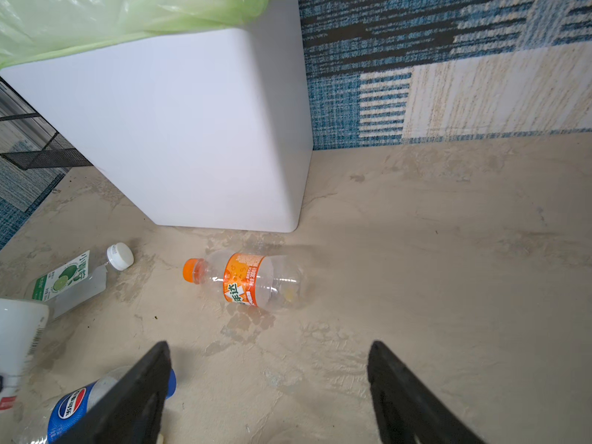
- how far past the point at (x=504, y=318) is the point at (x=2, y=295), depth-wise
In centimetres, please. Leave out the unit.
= 13.3
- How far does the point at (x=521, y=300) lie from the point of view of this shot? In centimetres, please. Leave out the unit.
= 27.8
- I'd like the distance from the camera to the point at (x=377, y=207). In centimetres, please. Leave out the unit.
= 37.0
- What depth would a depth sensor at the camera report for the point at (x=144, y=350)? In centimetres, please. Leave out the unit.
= 30.7
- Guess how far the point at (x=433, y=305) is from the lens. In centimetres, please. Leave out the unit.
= 28.7
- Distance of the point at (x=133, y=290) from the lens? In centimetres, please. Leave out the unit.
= 36.1
